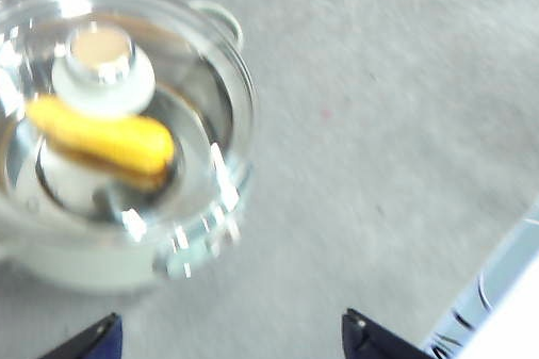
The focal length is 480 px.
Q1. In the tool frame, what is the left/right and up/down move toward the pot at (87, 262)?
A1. left 10.9cm and down 7.9cm

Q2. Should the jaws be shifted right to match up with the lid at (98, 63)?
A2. no

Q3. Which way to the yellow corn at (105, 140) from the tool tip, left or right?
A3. left

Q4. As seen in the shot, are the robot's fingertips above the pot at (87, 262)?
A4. no

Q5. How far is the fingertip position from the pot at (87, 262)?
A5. 25.7cm

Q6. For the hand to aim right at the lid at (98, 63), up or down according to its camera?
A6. up

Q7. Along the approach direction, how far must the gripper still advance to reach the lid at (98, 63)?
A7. 22.3cm

